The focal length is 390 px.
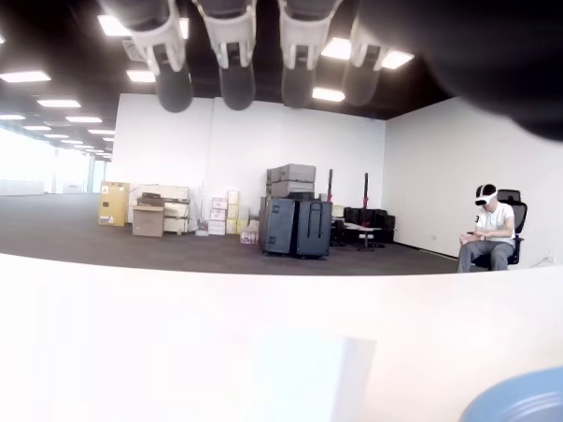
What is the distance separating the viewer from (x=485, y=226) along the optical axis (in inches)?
132.88

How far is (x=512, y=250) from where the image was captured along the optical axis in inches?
124.92

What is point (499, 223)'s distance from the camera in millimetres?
3310

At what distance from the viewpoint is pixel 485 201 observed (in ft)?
10.83

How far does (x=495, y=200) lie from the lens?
3.31m

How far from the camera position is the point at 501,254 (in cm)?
313.5

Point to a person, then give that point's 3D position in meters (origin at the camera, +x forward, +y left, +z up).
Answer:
(487, 237), at (3.350, -1.994, -0.253)

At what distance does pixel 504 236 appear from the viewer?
3.27 metres

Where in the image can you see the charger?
(310, 382)

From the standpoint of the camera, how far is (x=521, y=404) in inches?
5.88
